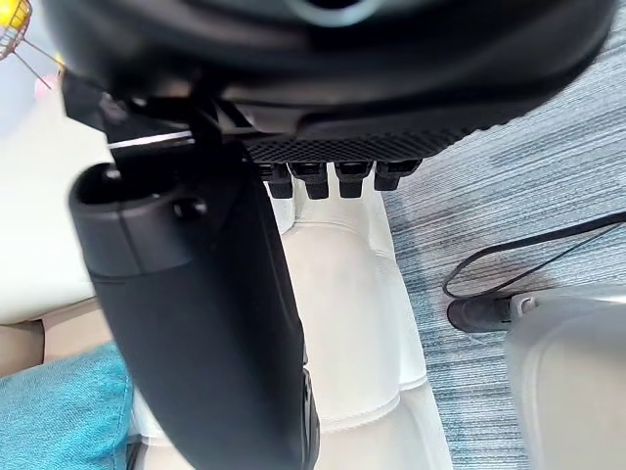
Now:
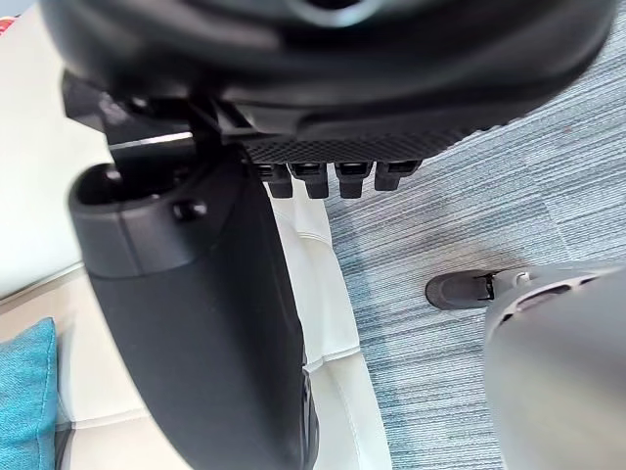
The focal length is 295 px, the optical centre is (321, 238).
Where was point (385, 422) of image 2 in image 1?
[451, 457]
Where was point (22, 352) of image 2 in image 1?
[105, 365]
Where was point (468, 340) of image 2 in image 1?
hidden
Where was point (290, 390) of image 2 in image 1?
on the gripper
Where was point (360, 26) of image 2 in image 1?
on the gripper
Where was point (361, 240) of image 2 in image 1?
[424, 259]
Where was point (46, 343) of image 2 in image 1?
hidden
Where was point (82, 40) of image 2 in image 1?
on the gripper
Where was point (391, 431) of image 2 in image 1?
[457, 467]
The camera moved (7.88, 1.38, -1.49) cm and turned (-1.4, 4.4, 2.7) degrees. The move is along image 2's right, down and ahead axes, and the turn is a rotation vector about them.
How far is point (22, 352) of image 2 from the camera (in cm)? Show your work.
Match in image 1: (105, 365)
Lens distortion: too large to triangulate
Depth: about 31.8 cm
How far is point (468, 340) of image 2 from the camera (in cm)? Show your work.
Match in image 1: hidden, so can't triangulate
Depth: about 53.1 cm
